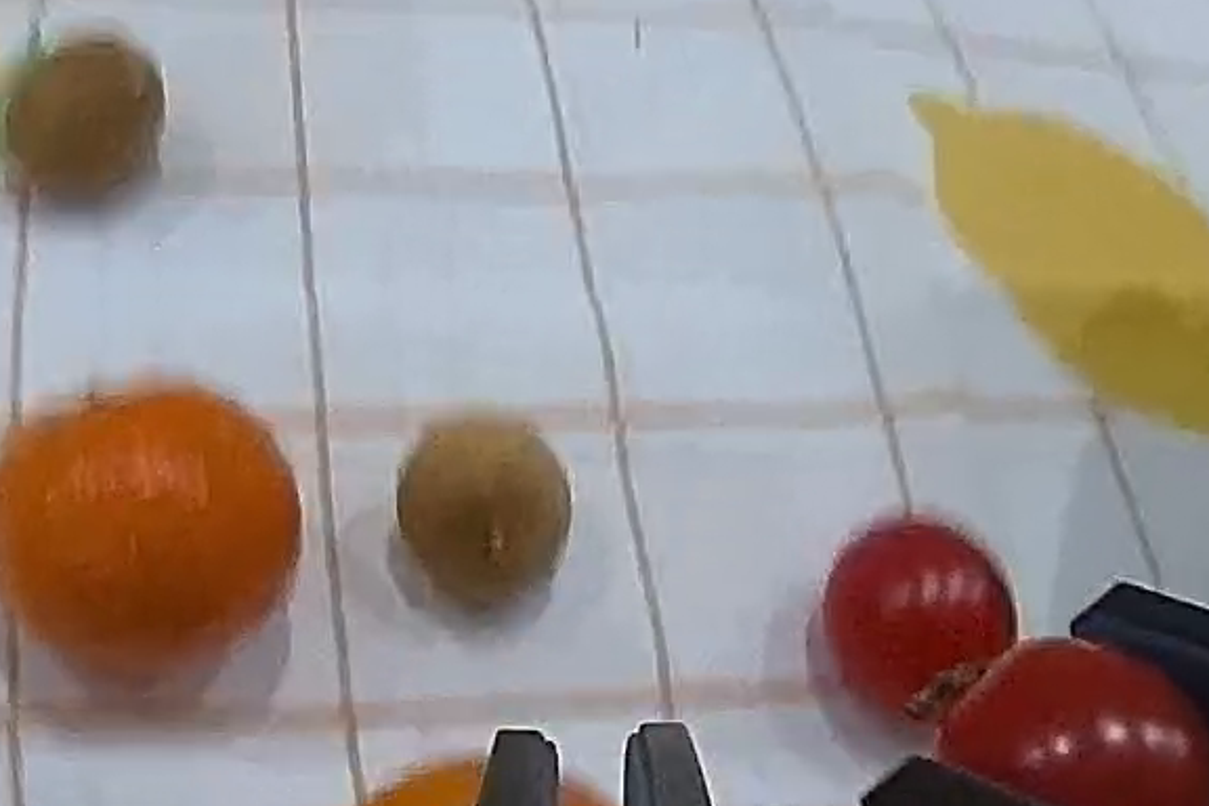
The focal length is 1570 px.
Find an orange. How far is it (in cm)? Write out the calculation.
Position in the image: (137, 519)
Edge pixels: (119, 391), (167, 677)
Size in pixels = √((167 - 119)² + (677 - 391)²) = 290 px
Real size ≈ 3.7 cm
Distance from the camera = focal length × real size / size in pixels = 1570 × 3.7 / 290 = 20.0 cm
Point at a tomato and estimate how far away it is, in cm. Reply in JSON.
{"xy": [1082, 729], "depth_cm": 15.5}
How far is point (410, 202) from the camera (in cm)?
27.0
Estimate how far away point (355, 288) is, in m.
0.257
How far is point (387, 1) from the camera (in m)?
0.297
